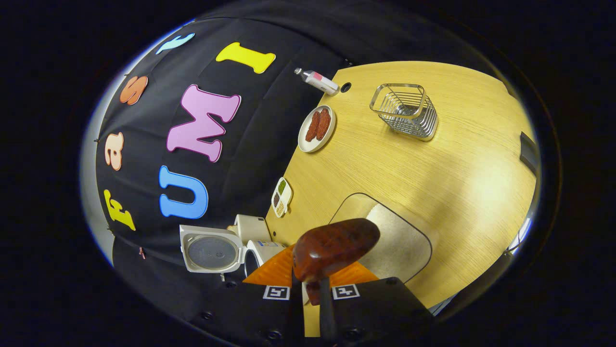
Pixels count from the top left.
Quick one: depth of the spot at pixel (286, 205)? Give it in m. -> Around 0.596 meters.
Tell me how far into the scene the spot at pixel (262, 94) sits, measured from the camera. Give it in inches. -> It's roughly 24.6 inches from the lens.
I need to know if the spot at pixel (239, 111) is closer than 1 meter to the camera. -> yes
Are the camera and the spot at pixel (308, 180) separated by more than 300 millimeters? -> yes
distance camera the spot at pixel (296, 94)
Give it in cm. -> About 69.4 centimeters from the camera.
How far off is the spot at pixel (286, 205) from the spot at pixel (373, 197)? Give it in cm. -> Looks like 37.1 centimeters.
